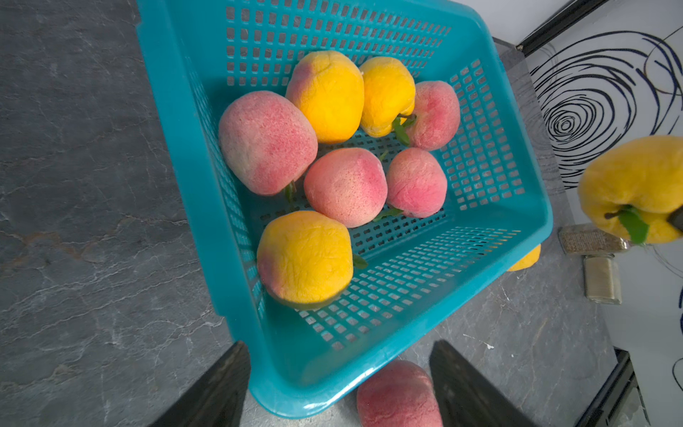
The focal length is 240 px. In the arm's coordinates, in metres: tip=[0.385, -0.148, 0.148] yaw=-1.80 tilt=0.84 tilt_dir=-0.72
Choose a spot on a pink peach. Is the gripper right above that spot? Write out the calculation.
Pink peach: at (269, 141)
Spot straight below the gripper: (266, 311)
Offset right in the image ≈ -0.023 m
Offset up in the image ≈ 0.112 m
Image right, in the arm's axes = (cos(yaw), sin(yaw)) = (cos(-1.80), sin(-1.80)) = (-0.227, -0.974)
Image up, in the arm's axes = (-sin(yaw), cos(yaw)) = (0.974, -0.227)
Move = offset right × image right + offset up × image up = -0.023 × (-0.227, -0.974) + 0.112 × (0.974, -0.227) = (0.114, -0.003) m
Target = tip + move = (0.385, -0.148) + (0.114, -0.003) = (0.499, -0.151) m
Distance to move = √(0.114² + (-0.003)²) = 0.114 m
Lined up (within 0.02 m)? 0.114 ≥ 0.02, so no
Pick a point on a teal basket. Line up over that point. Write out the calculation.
Teal basket: at (224, 49)
Spot straight below the gripper: (266, 311)
Offset right in the image ≈ -0.058 m
Offset up in the image ≈ 0.191 m
Image right, in the arm's axes = (cos(yaw), sin(yaw)) = (cos(-1.80), sin(-1.80)) = (-0.227, -0.974)
Image up, in the arm's axes = (-sin(yaw), cos(yaw)) = (0.974, -0.227)
Move = offset right × image right + offset up × image up = -0.058 × (-0.227, -0.974) + 0.191 × (0.974, -0.227) = (0.199, 0.013) m
Target = tip + move = (0.385, -0.148) + (0.199, 0.013) = (0.584, -0.135) m
Distance to move = √(0.199² + 0.013²) = 0.199 m
Lined up before the move (within 0.02 m)? 0.199 ≥ 0.02, so no
